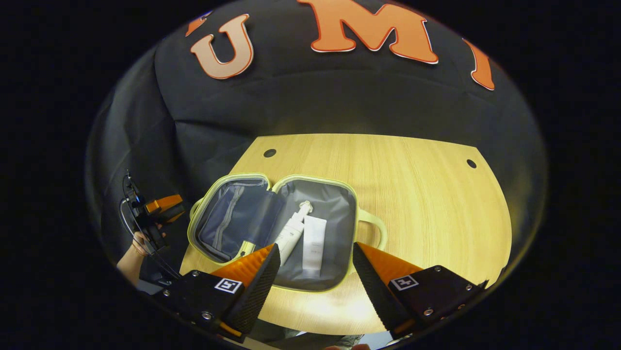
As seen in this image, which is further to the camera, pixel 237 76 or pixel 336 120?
pixel 336 120

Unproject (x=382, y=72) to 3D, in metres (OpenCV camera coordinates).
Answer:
(0.202, -0.347, 0.311)

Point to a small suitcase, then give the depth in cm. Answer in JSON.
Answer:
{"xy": [228, 218], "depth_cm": 37.3}

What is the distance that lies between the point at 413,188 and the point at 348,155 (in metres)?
0.256

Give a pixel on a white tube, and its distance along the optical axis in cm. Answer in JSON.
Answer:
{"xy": [314, 243], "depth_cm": 30.6}

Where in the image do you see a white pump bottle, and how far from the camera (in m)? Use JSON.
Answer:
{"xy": [291, 233], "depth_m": 0.321}

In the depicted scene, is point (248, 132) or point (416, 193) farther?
point (248, 132)

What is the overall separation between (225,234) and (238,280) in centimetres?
32.3

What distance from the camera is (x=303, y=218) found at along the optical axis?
36.2 centimetres

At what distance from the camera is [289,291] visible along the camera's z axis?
0.263 meters

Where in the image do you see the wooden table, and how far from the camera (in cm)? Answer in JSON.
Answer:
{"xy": [412, 194], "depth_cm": 38.2}

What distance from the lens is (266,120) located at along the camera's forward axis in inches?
22.42

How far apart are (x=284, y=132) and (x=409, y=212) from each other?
0.582m

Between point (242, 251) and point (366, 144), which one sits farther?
point (366, 144)

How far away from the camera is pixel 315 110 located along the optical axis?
496 mm

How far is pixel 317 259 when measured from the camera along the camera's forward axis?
0.277 metres

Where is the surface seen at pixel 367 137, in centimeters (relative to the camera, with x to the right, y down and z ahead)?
(22.8, -19.5, 58.6)

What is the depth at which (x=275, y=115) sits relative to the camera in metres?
0.542

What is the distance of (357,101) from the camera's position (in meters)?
0.432

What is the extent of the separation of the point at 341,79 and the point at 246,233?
0.522 meters

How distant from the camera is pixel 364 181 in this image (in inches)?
17.72
